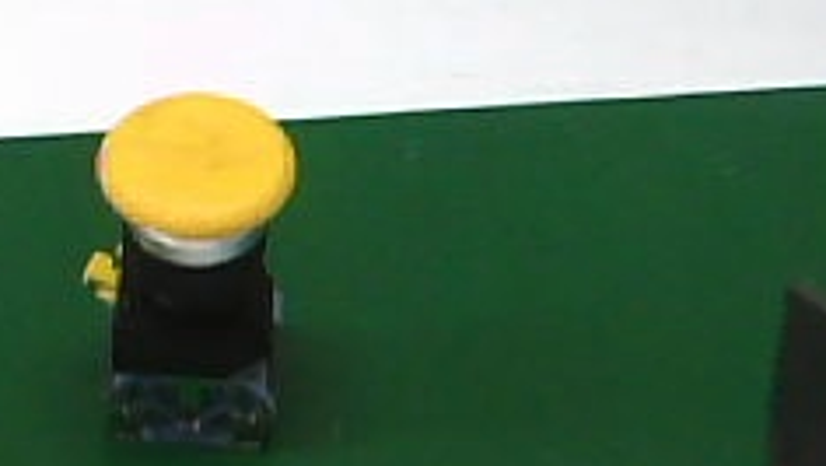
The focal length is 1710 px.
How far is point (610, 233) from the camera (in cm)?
41.9
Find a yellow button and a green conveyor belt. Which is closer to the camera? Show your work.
Yellow button: at (194, 166), depth ≈ 32.6 cm
Green conveyor belt: at (530, 289), depth ≈ 40.4 cm
Comparison: 32.6 < 40.4
Closer: yellow button
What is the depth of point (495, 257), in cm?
41.2
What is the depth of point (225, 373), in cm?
35.0
